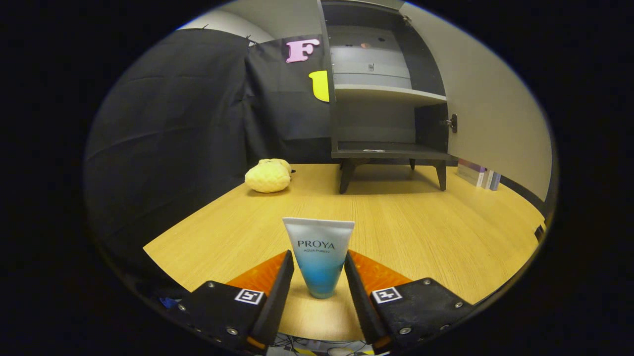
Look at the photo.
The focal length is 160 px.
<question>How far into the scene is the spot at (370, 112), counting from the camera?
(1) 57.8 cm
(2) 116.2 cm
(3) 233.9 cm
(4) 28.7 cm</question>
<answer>(4) 28.7 cm</answer>
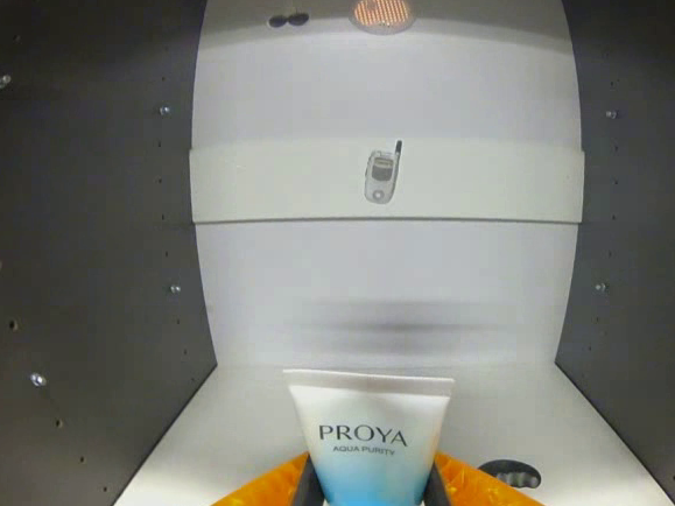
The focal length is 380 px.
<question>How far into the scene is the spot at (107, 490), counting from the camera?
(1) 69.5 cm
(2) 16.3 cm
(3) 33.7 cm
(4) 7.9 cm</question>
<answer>(2) 16.3 cm</answer>
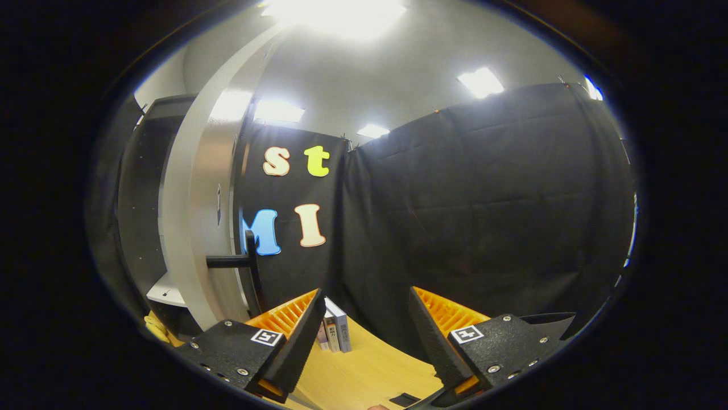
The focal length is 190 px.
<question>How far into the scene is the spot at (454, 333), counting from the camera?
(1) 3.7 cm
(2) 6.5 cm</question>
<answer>(2) 6.5 cm</answer>
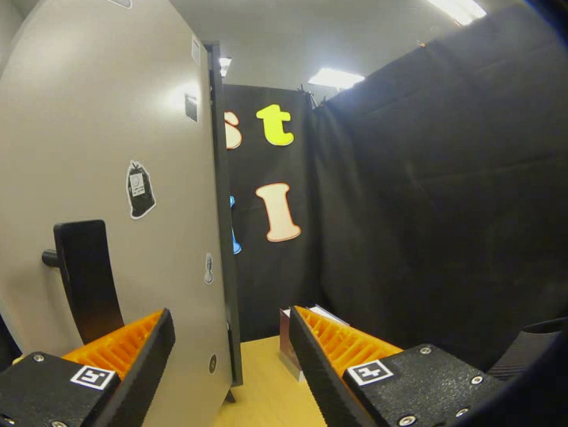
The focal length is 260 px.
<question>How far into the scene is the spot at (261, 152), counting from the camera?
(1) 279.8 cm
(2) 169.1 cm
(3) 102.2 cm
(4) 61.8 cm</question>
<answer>(2) 169.1 cm</answer>
